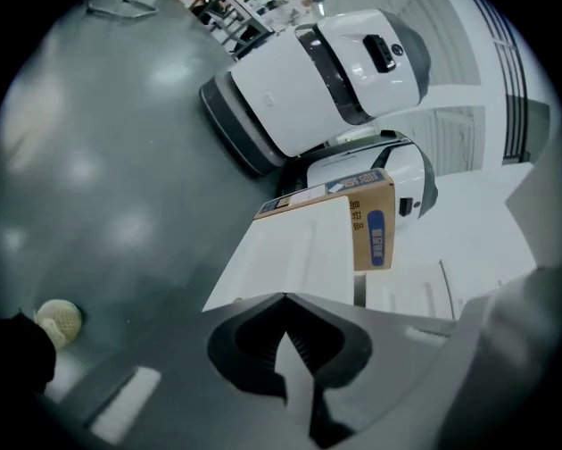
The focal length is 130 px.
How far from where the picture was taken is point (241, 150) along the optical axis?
0.595 metres

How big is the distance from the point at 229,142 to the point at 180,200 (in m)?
0.358

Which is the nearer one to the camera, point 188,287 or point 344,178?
point 188,287

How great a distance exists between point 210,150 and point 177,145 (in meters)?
0.159

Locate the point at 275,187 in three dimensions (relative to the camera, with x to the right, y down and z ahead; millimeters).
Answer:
(-41, -269, 934)

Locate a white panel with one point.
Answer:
(290, 255)

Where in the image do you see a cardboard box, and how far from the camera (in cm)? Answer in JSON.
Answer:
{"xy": [370, 219], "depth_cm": 48.6}

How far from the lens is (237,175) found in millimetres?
664

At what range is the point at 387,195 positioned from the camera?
1.327 ft

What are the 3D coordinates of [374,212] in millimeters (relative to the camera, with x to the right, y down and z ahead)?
(361, -51, 461)

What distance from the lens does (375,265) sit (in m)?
0.638

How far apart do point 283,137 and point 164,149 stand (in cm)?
49.7

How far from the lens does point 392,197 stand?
40.1cm

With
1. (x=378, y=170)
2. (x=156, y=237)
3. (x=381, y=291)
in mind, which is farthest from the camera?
(x=381, y=291)

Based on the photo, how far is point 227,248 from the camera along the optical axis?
21.91 inches

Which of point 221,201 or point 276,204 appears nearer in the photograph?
point 221,201

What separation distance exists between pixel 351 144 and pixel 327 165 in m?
0.330

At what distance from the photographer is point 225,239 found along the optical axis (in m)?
0.557

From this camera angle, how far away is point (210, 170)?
1.755ft
